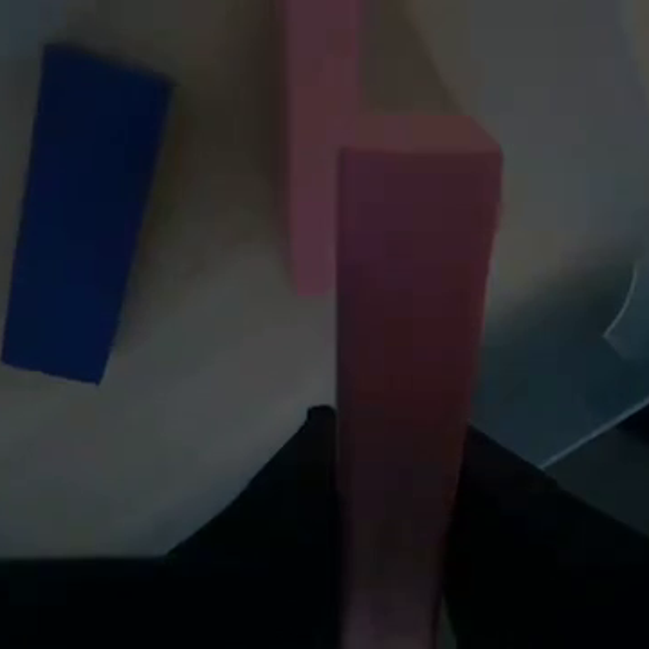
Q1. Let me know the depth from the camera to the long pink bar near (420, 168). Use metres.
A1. 0.052 metres

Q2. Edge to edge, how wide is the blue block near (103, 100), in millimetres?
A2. 25 millimetres

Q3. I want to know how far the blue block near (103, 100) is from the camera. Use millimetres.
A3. 121 millimetres

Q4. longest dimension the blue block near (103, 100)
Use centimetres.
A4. 7.6 centimetres

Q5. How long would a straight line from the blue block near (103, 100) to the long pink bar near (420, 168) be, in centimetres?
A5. 9.4 centimetres

